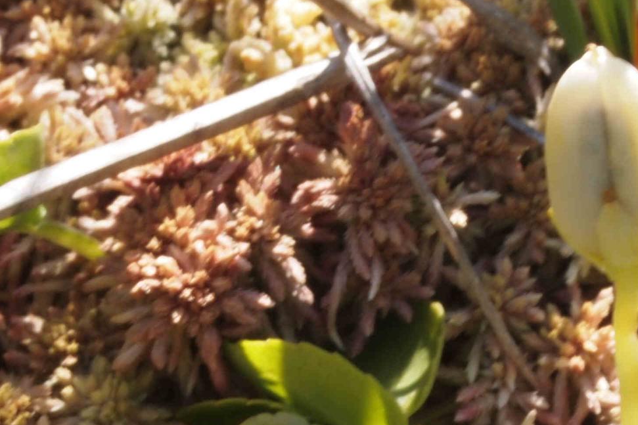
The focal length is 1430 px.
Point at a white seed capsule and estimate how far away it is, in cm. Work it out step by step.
Position in the image: (611, 164)
Opposite edges: (592, 46), (629, 269)
Apparent size = √((629 − 592)² + (269 − 46)²) = 226 px
Real size ≈ 1.1 cm
Distance from the camera = focal length × real size ÷ apparent size = 1430 × 1.1 ÷ 226 = 7.0 cm
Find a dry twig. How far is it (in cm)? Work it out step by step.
Position in the image: (428, 199)
Opposite edges: (331, 22), (533, 384)
Apparent size = √((533 − 331)² + (384 − 22)²) = 415 px
Real size ≈ 2.6 cm
Distance from the camera = focal length × real size ÷ apparent size = 1430 × 2.6 ÷ 415 = 9.0 cm
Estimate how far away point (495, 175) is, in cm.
9.6
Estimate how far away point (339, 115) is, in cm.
9.4
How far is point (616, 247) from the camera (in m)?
0.07
